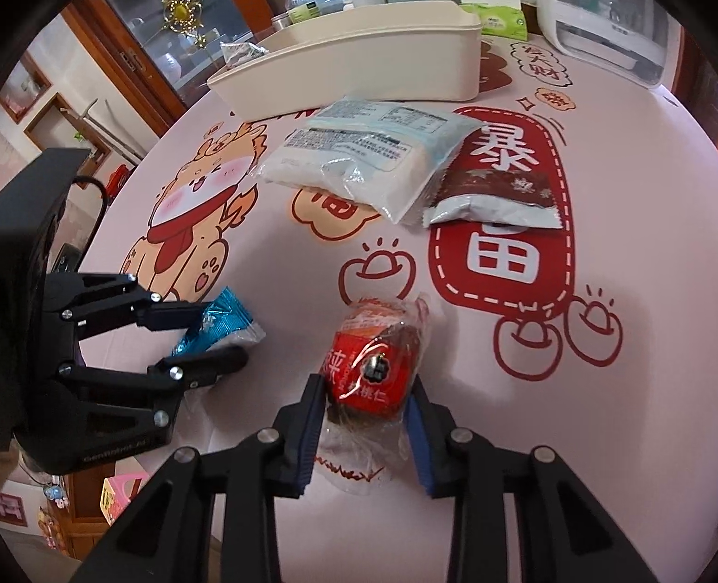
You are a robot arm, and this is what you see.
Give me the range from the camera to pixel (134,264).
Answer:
25.6 cm
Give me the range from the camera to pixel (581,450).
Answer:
9.2 cm
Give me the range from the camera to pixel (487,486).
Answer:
5.3 cm
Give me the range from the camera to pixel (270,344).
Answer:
16.2 cm
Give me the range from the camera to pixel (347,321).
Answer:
12.1 cm
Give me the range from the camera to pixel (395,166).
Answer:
16.0 cm
